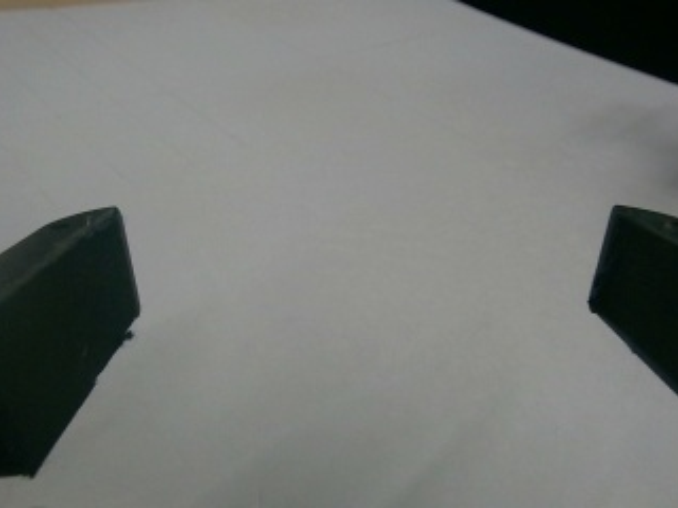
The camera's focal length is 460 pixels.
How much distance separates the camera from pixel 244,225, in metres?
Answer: 0.191 metres
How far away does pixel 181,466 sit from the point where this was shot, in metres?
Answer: 0.119 metres
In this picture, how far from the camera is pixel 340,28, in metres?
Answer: 0.396 metres
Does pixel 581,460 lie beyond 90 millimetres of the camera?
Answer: yes
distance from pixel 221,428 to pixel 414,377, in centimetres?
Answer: 6.2 centimetres
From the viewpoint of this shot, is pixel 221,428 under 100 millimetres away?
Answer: no
